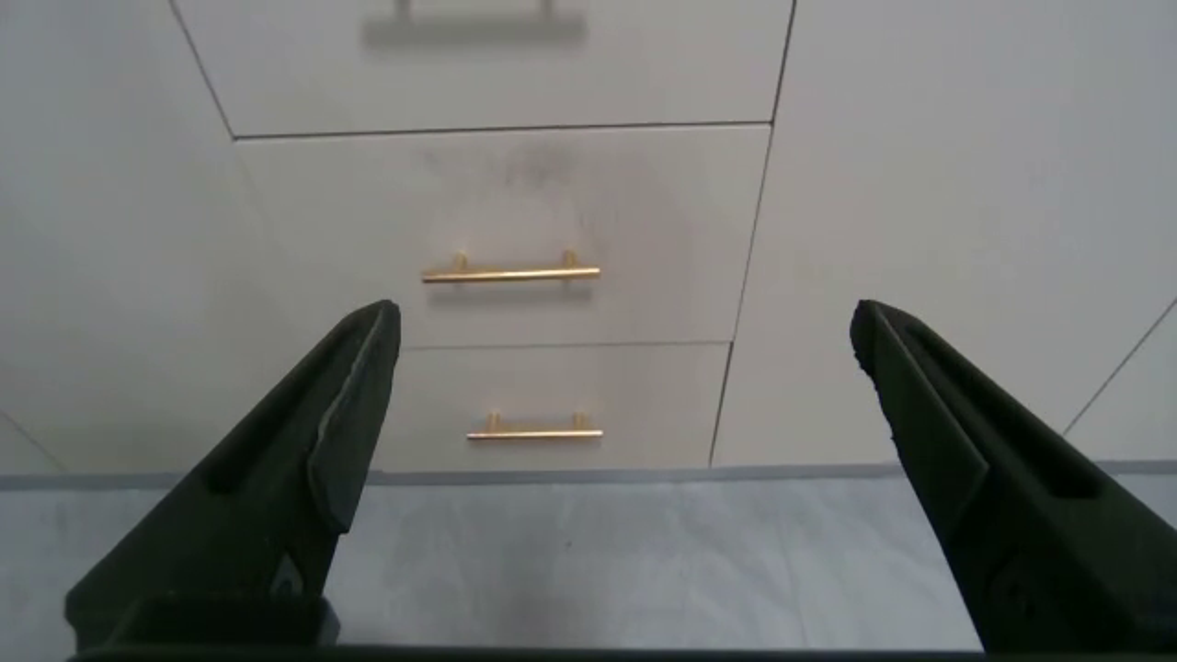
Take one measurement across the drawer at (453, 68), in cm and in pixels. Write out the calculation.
True size ≈ 38.0 cm
Opposite edges: (205, 68), (778, 68)
Size in the image = 778 - 205 = 573 px
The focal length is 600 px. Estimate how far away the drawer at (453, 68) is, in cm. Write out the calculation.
Depth = focal length * true size / size in the image = 600 * 38.0 / 573 = 39.8 cm
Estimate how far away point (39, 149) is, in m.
0.440
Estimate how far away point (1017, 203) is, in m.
0.471
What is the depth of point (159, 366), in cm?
61.1
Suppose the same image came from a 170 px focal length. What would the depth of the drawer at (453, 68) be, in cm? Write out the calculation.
Depth = focal length * true size / size in the image = 170 * 38.0 / 573 = 11.3 cm
